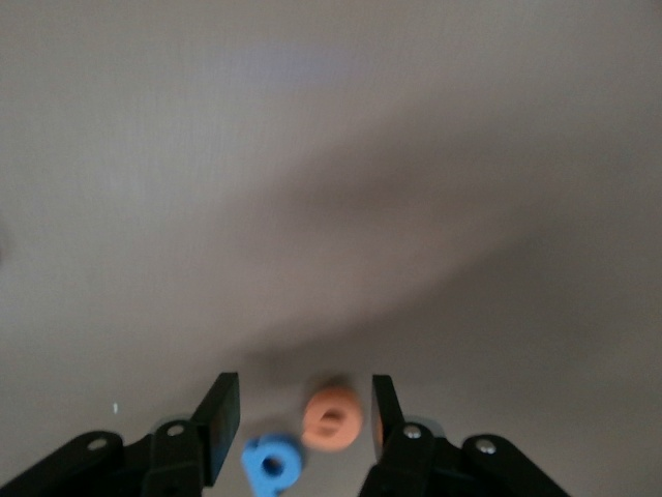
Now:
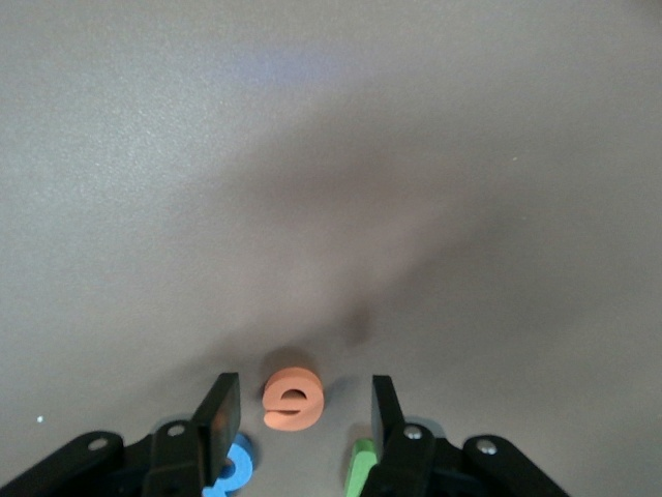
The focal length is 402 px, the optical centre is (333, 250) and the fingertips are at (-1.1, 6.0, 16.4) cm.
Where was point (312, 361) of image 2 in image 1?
[348, 379]
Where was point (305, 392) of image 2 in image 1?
[344, 412]
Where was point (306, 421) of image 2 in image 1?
[345, 441]
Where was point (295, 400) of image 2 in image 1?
[334, 419]
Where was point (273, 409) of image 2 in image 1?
[315, 428]
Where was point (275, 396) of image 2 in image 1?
[317, 415]
